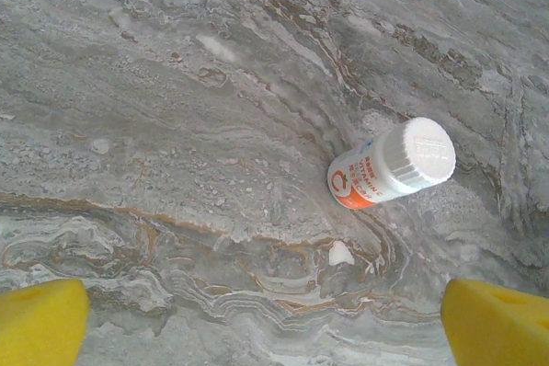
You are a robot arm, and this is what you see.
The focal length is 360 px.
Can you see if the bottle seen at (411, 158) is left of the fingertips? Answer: no
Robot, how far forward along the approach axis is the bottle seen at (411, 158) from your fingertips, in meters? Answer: Estimated 0.118 metres.
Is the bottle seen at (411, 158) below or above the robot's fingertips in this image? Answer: The bottle seen at (411, 158) appears above the robot's fingertips in the image.
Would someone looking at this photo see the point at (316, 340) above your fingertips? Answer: No.
